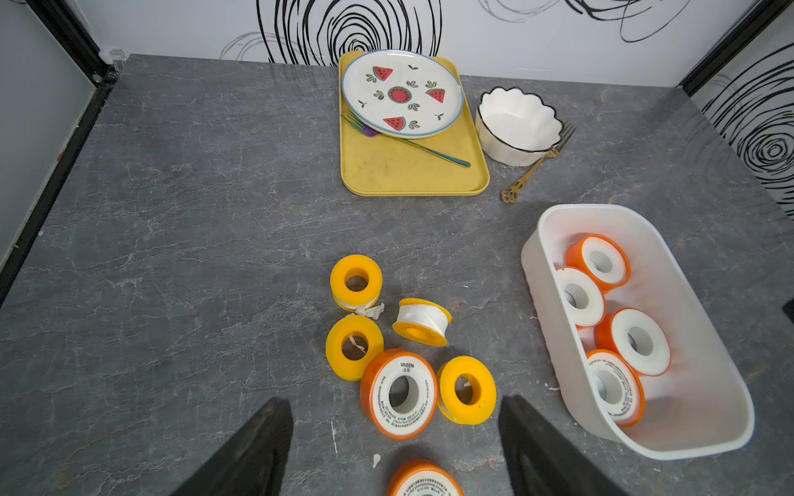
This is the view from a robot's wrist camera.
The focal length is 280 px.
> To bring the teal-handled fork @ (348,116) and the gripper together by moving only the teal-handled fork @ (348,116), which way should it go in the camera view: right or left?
right
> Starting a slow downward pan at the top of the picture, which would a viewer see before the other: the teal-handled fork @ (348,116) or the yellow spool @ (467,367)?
the teal-handled fork
